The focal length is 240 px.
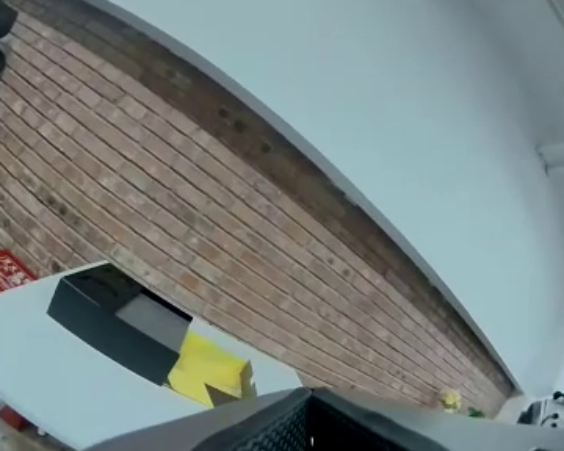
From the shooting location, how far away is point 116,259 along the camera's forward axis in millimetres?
700

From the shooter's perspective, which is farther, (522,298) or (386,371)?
(522,298)

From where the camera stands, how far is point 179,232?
2.476ft

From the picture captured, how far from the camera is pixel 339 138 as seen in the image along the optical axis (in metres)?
0.745

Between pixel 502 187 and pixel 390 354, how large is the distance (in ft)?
3.554

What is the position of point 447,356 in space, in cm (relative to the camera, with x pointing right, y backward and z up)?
(97.4, -104.9, -74.0)

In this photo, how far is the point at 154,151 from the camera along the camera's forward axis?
744 millimetres

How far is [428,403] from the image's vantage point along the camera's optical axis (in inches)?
40.22

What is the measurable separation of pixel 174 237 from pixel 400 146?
84.1 centimetres

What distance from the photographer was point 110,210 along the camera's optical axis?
2.305 ft

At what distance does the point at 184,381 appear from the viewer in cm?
36.1

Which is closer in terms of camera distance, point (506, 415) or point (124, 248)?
point (124, 248)

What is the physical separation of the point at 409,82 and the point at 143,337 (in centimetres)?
116.2

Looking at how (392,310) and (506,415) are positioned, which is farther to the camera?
(506,415)

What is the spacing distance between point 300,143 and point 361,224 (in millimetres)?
393

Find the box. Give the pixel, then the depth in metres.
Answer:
(115,321), 0.339 metres

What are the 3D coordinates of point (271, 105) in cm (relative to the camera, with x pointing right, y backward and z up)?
(-3.4, -69.7, 35.9)

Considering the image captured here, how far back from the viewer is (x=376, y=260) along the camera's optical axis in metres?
0.927
